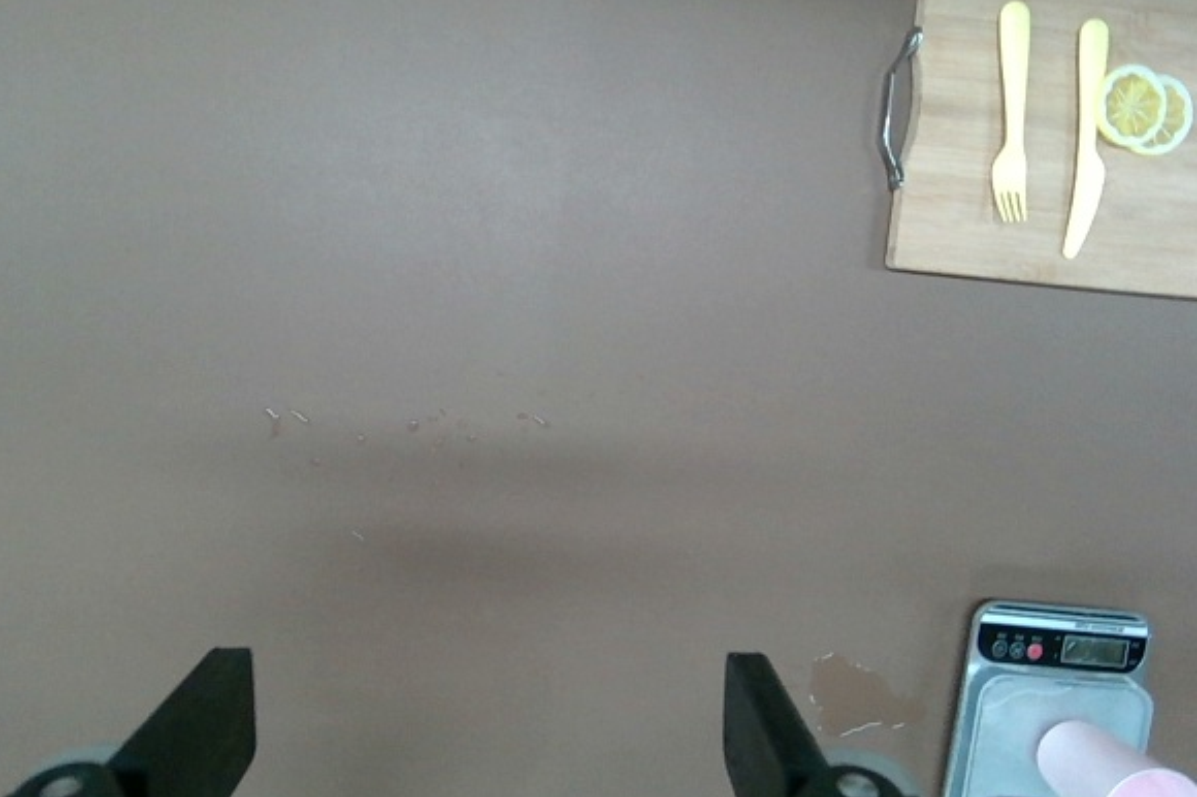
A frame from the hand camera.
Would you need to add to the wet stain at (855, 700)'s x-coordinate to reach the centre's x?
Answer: No
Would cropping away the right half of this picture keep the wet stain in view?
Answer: No
